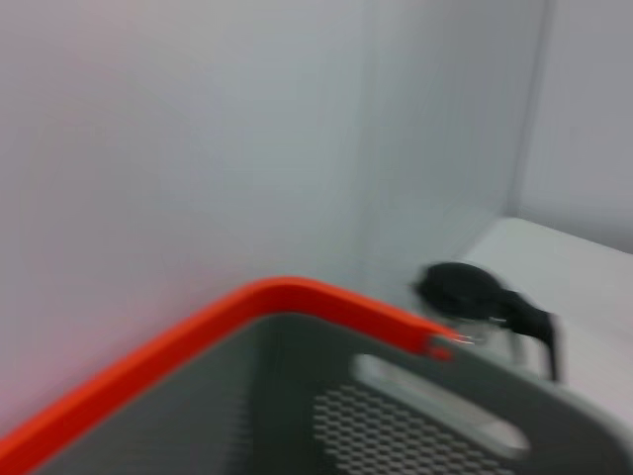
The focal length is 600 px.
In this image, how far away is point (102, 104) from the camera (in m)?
0.290

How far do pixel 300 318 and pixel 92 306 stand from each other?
0.136 meters

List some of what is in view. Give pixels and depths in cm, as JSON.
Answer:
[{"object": "pitcher", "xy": [480, 298], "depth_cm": 50.9}]

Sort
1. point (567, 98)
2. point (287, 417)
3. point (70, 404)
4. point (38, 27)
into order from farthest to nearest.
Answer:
point (567, 98)
point (287, 417)
point (70, 404)
point (38, 27)

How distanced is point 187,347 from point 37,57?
17.3cm

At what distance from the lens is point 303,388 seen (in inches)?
17.05

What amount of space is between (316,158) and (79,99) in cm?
19.7

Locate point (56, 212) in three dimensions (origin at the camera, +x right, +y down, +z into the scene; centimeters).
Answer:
(-12.1, -1.4, 29.1)

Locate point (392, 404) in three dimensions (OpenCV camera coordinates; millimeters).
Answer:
(55, 109, 406)

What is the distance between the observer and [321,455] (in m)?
0.464

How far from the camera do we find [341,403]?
43.0 centimetres

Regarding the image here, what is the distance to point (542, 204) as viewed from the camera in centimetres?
85.1

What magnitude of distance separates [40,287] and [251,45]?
0.584 ft

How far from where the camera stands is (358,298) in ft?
1.279

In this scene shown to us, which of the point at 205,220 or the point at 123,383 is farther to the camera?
the point at 205,220

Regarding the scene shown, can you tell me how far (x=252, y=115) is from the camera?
1.227ft

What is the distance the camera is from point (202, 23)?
0.320m

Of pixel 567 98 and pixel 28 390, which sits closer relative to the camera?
pixel 28 390
